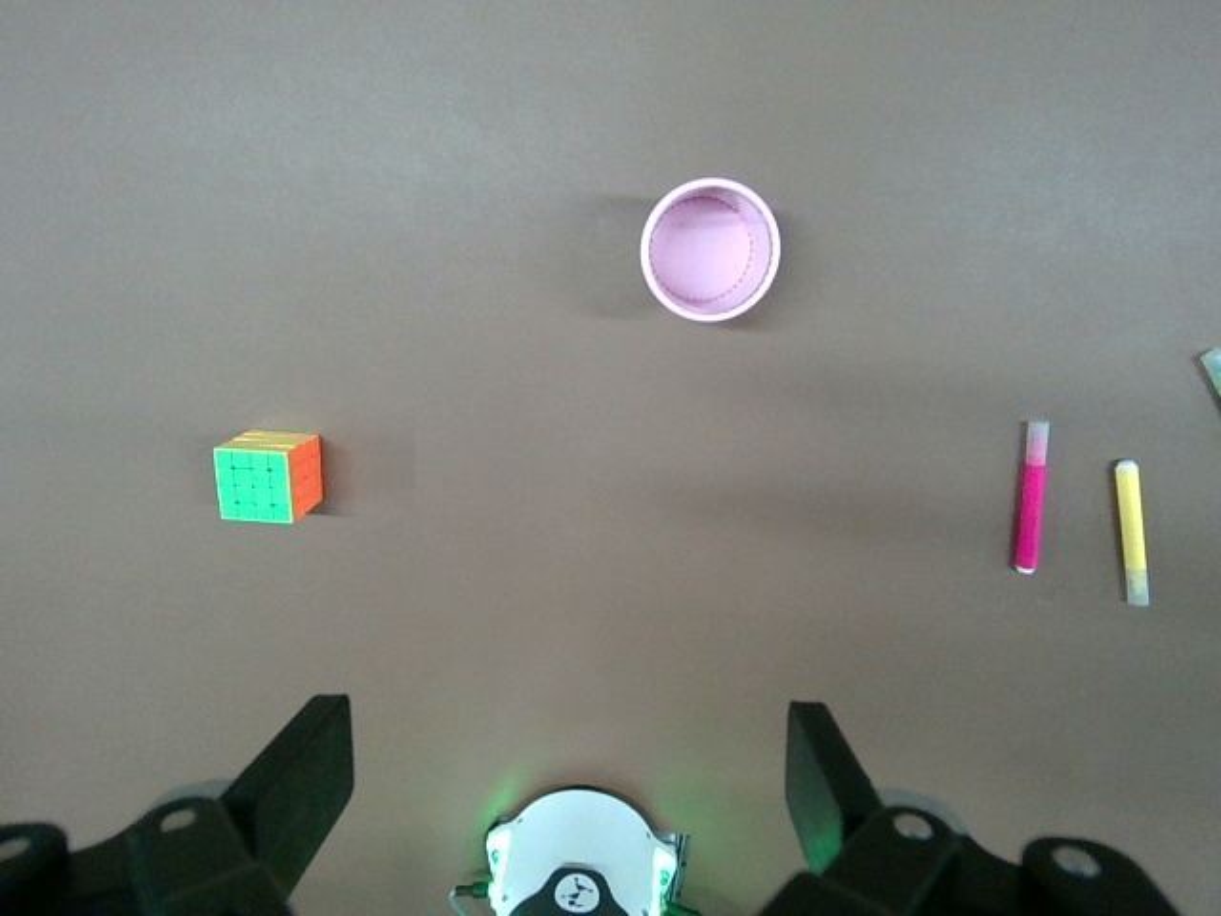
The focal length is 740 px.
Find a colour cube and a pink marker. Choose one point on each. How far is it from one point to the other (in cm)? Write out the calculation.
Colour cube: pixel (269, 472), depth ≈ 57.2 cm
Pink marker: pixel (1036, 430), depth ≈ 59.4 cm
Offset in the image plane ≈ 61.0 cm
Depth offset = 59.4 − 57.2 = 2.2 cm
Straight-line distance = √(offset in the image plane² + depth offset²) = √(61.0² + 2.2²) = 61.0 cm
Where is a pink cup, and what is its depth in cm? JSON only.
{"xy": [710, 243], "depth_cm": 56.4}
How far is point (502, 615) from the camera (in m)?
0.666
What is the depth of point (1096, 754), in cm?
68.3
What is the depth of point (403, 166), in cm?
56.1
